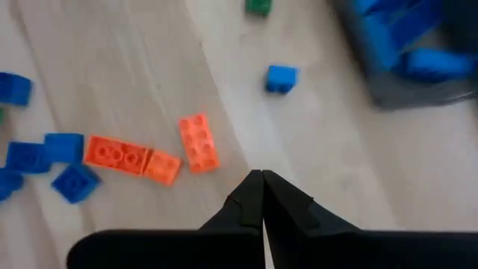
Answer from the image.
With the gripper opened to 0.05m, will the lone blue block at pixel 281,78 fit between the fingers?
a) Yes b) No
a)
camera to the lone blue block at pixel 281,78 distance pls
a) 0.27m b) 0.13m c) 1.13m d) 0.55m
a)
